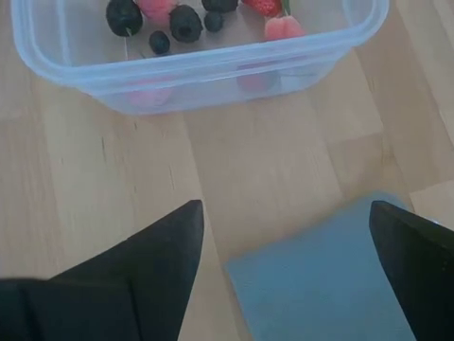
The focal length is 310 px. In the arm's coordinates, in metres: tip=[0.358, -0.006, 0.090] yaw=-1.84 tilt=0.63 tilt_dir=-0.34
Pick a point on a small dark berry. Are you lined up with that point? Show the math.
Small dark berry: at (214, 18)
Going straight down, the gripper lands at: (268, 237)
Error right in the picture ≈ -0.041 m
Error up in the picture ≈ 0.152 m
Picture right, in the arm's axes = (cos(yaw), sin(yaw)) = (cos(-1.84), sin(-1.84)) = (-0.266, -0.964)
Picture up, in the arm's axes = (-sin(yaw), cos(yaw)) = (0.964, -0.266)
Move = error right · picture right + error up · picture up = -0.041 · (-0.266, -0.964) + 0.152 · (0.964, -0.266) = (0.157, -0.001) m
New position = tip + move = (0.358, -0.006) + (0.157, -0.001) = (0.515, -0.007) m
Distance to move = √(0.157² + (-0.001)²) = 0.157 m
Lined up (within 0.02 m)? 0.157 ≥ 0.02, so no
